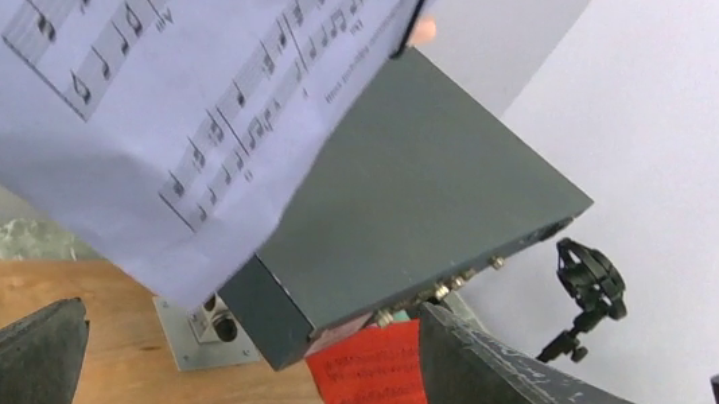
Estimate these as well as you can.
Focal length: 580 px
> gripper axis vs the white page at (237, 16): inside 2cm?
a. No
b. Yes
a
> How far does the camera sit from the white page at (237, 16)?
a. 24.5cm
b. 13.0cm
b
